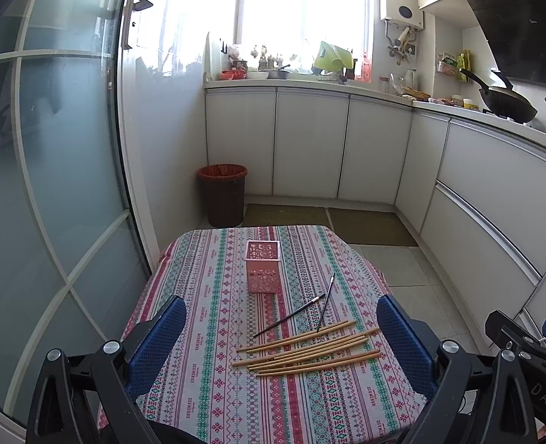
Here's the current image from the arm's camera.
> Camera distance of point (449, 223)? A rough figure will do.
About 84 cm.
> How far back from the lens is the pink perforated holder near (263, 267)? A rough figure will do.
About 50 cm.
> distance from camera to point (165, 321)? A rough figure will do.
About 9 cm.
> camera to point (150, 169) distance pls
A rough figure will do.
About 75 cm.
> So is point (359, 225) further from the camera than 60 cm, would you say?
Yes.
